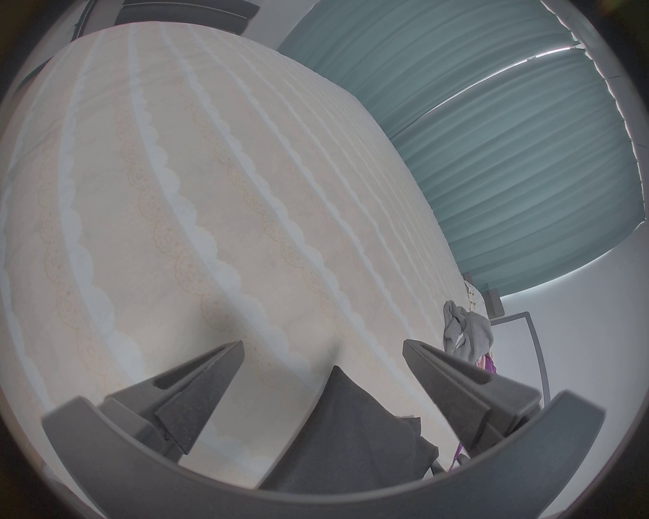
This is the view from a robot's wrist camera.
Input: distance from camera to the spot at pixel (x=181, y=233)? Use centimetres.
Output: 9.7 cm.
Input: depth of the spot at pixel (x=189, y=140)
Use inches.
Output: 4.5 in.
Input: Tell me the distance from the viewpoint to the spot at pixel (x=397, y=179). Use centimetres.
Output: 54.7 cm.
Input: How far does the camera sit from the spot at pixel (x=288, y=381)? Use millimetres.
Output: 111 mm.
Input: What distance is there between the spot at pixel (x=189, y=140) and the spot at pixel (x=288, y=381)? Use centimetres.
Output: 21.9 cm.
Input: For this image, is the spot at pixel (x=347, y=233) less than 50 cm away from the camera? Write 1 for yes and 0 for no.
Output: 1
